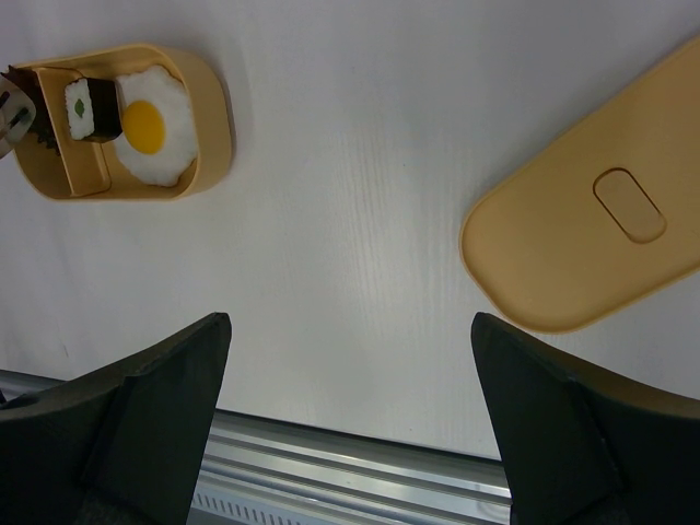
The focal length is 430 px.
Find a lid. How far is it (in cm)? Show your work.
Position in the image: (592, 226)
Edges: (567, 132), (674, 280)
Size in pixels = sqrt((674 - 567)^2 + (280 - 132)^2) = 183 px
Physical size ≈ 10.2 cm
Depth = focal length * physical size / size in pixels = 430 * 10.2 / 183 = 24.0 cm
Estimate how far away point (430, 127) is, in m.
0.261
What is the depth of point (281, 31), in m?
0.274
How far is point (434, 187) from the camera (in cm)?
27.3
